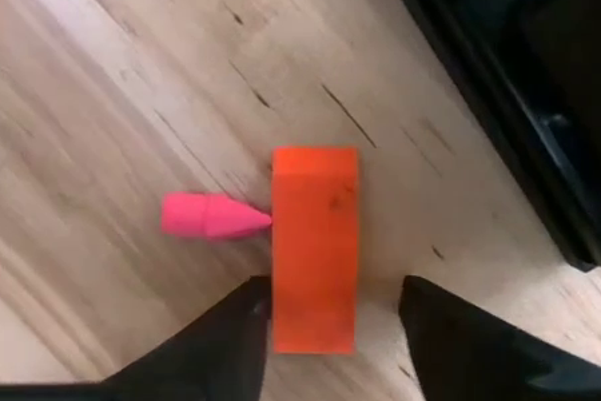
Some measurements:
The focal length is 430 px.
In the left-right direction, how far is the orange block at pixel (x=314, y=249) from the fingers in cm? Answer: Left by 0.7 centimetres
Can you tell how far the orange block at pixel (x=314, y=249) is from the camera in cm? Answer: 10.0 centimetres
